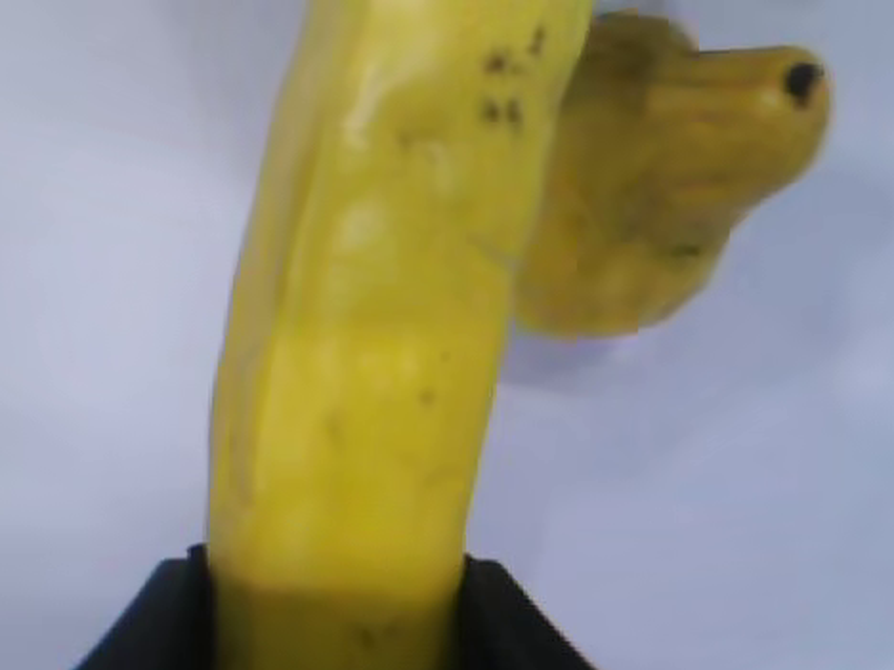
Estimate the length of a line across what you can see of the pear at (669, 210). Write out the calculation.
Actual size ≈ 6.3 cm
Endpoints: (640, 326), (711, 50)
Size in pixels = √((711 - 640)² + (326 - 50)²) = 285 px
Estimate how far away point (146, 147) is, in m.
0.229
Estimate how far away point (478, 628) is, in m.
0.098
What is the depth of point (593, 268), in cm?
20.5
